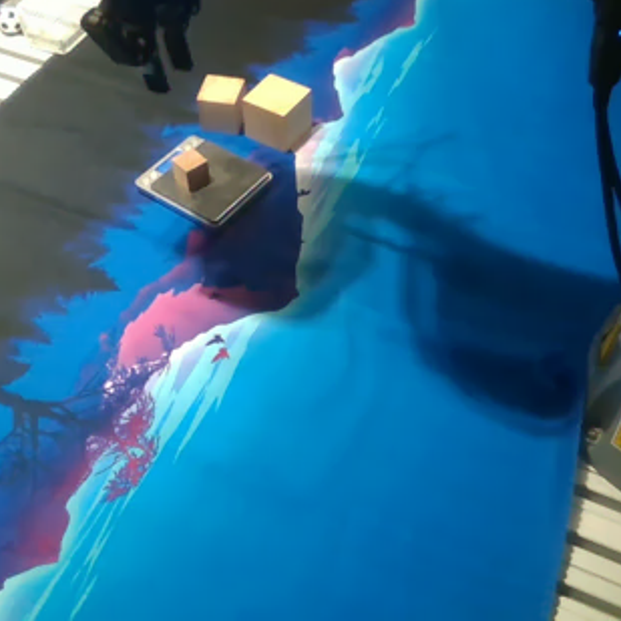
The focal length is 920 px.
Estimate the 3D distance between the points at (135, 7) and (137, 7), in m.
0.002
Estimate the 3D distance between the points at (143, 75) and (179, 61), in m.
0.05
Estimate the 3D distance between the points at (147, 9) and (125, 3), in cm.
2.2
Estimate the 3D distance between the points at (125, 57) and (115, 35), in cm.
2.6
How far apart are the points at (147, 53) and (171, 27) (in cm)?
4.9
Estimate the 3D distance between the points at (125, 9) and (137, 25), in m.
0.03
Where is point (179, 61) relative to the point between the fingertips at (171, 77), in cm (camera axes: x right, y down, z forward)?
0.7, -1.6, 0.4
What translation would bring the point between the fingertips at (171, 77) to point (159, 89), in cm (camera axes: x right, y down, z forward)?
-0.9, 1.4, -1.7
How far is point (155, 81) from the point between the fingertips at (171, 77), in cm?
3.0
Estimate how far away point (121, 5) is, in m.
0.76
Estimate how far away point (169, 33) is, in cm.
83.3
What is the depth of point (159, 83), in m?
0.82
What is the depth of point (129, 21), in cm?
79.4
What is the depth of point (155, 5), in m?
0.79
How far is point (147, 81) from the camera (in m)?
0.82
